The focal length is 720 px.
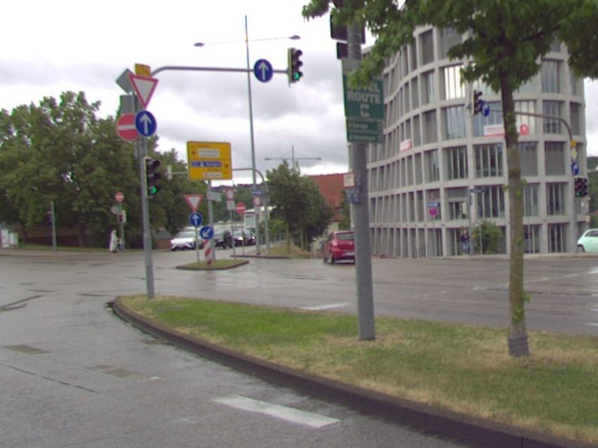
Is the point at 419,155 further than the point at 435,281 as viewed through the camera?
Yes

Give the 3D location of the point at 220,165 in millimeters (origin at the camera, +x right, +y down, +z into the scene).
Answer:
(-3449, -2626, 34486)

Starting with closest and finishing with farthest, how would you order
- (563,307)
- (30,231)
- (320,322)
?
(320,322) < (563,307) < (30,231)

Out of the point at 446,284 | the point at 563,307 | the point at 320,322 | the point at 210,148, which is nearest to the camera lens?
the point at 320,322

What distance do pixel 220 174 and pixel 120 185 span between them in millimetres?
30580

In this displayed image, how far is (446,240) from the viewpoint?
215ft

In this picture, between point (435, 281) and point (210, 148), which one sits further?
point (210, 148)

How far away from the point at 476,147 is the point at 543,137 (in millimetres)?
6026

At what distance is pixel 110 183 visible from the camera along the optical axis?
197 feet

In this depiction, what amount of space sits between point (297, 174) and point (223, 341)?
48.3 m

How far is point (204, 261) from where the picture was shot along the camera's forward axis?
103ft

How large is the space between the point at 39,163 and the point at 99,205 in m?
5.01

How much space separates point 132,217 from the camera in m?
67.7

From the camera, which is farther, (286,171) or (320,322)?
(286,171)

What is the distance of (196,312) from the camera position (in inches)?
569

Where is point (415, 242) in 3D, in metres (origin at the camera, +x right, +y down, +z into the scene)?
(11.92, 1.90, 73.06)

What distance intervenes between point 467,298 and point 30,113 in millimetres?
57584

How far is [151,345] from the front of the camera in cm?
1126

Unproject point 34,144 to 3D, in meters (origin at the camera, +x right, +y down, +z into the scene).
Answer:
(-19.53, -5.84, 59.18)

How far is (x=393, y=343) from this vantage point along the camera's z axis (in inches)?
366

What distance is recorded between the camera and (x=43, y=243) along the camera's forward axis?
69580 mm

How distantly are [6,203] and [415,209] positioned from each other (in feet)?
118

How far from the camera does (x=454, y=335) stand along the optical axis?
32.0ft
